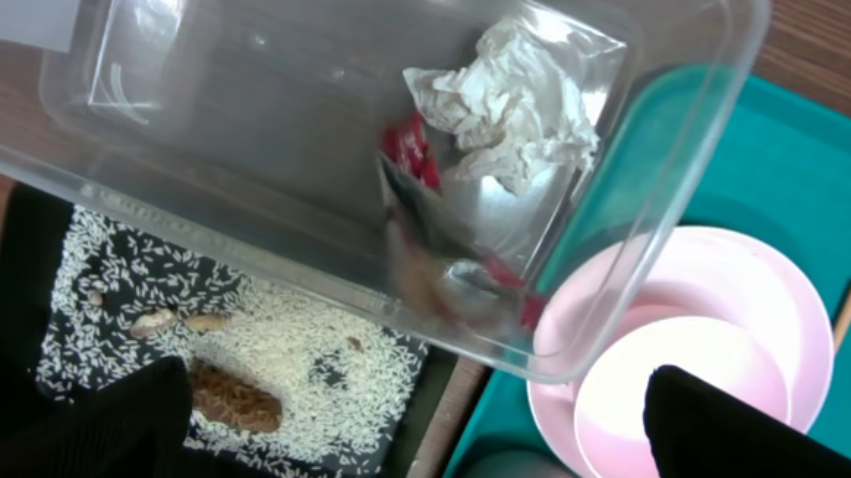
The estimated depth of the teal tray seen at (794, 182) from the camera is 289 mm.
Taken left-right from the claw, the teal tray is located 230 mm to the right.
